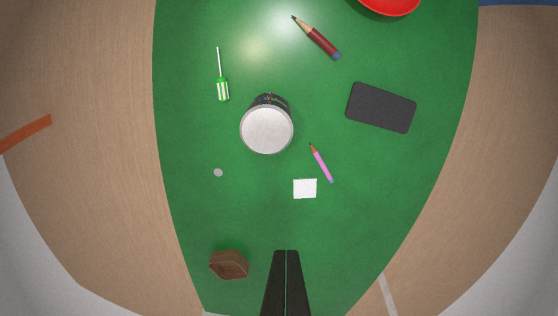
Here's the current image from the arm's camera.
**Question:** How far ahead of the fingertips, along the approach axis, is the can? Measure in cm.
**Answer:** 19.4

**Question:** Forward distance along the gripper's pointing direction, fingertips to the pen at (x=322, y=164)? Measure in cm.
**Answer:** 29.4

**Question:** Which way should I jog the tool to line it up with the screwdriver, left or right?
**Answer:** left

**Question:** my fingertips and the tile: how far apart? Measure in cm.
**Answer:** 34.8

